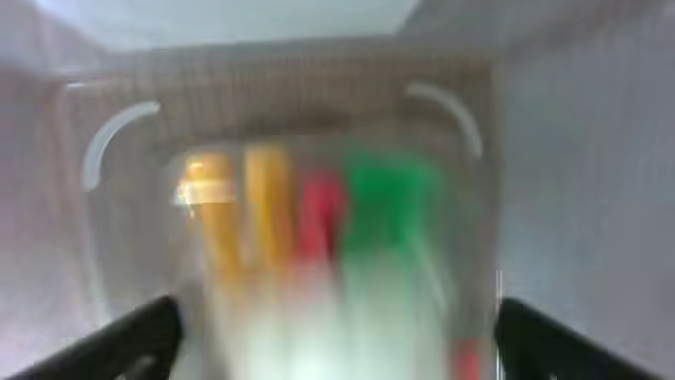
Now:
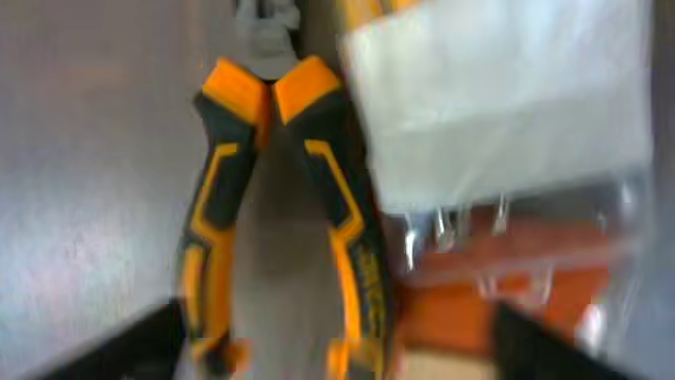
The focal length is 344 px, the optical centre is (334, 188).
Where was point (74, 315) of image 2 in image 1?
out of view
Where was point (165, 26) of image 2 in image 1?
[30, 238]
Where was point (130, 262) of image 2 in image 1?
out of view
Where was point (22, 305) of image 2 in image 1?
out of view
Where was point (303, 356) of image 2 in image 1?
out of view
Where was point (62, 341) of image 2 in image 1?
out of view
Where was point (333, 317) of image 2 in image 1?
out of view
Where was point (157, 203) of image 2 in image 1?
out of view
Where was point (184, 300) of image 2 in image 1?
on the gripper
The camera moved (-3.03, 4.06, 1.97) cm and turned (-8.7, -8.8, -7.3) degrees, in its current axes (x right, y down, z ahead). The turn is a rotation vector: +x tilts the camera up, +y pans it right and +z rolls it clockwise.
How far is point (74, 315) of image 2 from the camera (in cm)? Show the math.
Match in image 1: out of view, so can't triangulate
Estimated depth ≈ 15.0 cm
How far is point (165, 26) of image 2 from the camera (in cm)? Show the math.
Match in image 1: (30, 238)
Lens distortion: small
With the camera's turn undone = (30, 238) rotated by (8.7, 8.8, 7.3) degrees = (114, 151)
Parallax in y = 151 − 26 = 125 px
Pixels from centre = 151 − 188 = -37 px
Depth = (focal length × move down − pixels from centre × move ahead) ÷ parallax = (344 × 4.06 − (-37) × 1.97) ÷ 125 = (1396.64 − (-72.89)) ÷ 125 = 1469.53 ÷ 125 = 11.8 cm
